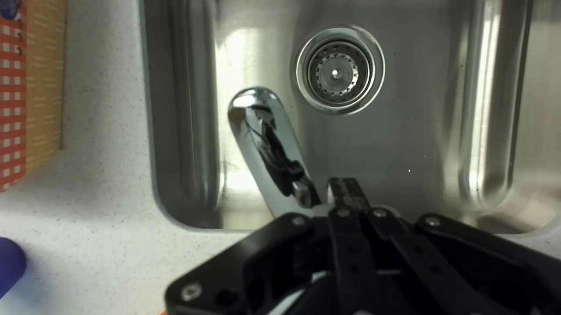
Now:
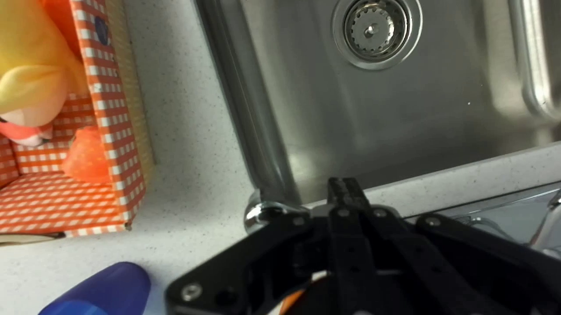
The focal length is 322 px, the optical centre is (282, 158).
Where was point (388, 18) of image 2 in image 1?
[355, 67]
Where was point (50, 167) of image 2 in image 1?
out of view
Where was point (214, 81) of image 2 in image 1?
[140, 83]
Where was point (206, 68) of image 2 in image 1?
[135, 68]
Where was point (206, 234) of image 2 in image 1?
[96, 232]
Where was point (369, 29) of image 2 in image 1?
[333, 72]
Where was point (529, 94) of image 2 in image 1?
[464, 177]
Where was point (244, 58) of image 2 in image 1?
[200, 67]
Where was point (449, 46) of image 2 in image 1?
[402, 111]
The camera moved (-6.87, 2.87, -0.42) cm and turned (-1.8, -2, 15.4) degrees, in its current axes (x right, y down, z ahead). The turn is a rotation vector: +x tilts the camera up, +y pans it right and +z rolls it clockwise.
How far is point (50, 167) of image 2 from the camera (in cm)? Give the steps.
Match in image 1: out of view, so can't triangulate
Depth ≈ 30.5 cm
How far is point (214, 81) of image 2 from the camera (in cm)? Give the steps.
Match in image 1: (140, 83)
Lens distortion: small
Corrected for the turn = (140, 83) rotated by (1.8, 2, -15.4) degrees = (136, 112)
Parallax in x = 136 - 214 = -78 px
Pixels from centre = 136 - 282 = -146 px
Depth = (focal length · move right - pixels from centre · move ahead) / parallax = (322 · (-6.87) - (-146) · (-0.42)) / (-78) = (-2212.14 - 61.32) / (-78) = -2273.46 / (-78) = 29.1 cm
